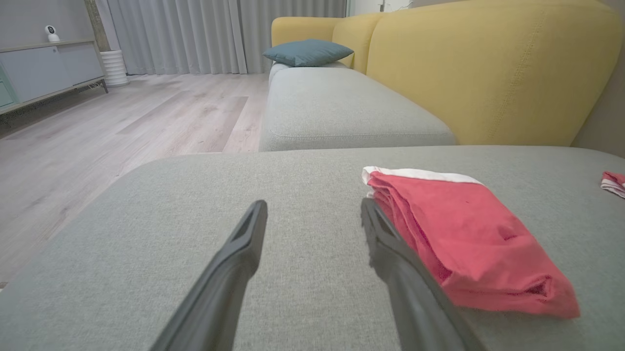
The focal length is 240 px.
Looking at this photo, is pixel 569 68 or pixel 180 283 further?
pixel 569 68

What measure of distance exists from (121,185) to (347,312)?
15.21 inches

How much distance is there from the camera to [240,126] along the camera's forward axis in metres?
1.594

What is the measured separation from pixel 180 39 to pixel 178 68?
0.371 meters

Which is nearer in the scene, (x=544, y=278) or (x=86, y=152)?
(x=544, y=278)

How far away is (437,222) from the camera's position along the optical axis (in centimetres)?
19.6

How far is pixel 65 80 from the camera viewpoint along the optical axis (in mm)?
1872

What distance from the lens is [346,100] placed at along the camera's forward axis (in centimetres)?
77.2

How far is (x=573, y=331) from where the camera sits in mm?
180

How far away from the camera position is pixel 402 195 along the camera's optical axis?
8.51 inches

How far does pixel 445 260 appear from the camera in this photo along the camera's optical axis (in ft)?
0.514

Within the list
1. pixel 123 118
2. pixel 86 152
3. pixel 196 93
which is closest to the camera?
pixel 86 152

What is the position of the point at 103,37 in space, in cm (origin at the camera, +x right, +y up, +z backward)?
(-228.1, 162.6, -247.2)

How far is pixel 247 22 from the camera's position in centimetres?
314.0

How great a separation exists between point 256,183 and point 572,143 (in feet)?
2.976

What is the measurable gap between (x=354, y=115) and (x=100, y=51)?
3244 mm

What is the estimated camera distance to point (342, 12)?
10.443ft

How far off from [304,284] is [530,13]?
75.9 centimetres

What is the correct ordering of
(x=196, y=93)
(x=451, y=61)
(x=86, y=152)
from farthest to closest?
(x=196, y=93) → (x=86, y=152) → (x=451, y=61)

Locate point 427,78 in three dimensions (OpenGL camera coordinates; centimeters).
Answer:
(42.2, 40.0, -87.1)

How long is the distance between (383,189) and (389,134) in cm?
45.6

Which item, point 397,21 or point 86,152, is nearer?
point 397,21

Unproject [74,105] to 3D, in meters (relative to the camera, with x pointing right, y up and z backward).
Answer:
(-2.115, 0.724, -2.019)
